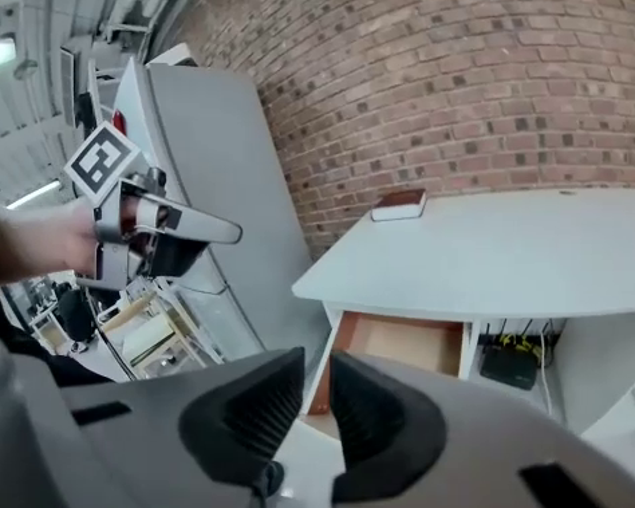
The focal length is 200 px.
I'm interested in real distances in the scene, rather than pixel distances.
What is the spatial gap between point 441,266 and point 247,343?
803 millimetres

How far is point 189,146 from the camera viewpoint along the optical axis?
0.559 meters

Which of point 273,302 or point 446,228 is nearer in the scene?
point 446,228

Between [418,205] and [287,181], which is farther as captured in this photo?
[287,181]

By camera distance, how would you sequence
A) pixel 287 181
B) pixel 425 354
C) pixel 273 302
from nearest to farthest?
pixel 425 354 → pixel 273 302 → pixel 287 181

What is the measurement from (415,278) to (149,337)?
131.5 cm

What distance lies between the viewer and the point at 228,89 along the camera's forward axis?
651mm

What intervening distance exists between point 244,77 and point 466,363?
1.257m

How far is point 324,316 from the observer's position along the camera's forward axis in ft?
4.024

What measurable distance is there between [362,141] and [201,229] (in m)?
0.761

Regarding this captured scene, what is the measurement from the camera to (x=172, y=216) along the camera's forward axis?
16.8cm

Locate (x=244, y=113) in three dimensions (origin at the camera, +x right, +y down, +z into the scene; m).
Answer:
(-0.316, -0.601, 0.729)

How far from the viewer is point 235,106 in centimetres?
69.0

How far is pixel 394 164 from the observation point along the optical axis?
72.0cm

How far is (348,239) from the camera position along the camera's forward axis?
0.581 m

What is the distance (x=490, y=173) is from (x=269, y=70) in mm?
1056

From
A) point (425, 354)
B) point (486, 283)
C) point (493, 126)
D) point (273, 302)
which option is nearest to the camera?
point (486, 283)

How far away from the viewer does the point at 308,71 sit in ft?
2.237

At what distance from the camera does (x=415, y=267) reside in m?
0.354

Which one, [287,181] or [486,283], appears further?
[287,181]

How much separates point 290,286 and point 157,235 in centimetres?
80.7

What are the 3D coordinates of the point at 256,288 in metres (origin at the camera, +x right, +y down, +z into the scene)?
(-0.249, 0.143, 0.800)

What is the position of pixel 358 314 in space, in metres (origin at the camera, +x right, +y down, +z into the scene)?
(0.114, 0.169, 0.543)
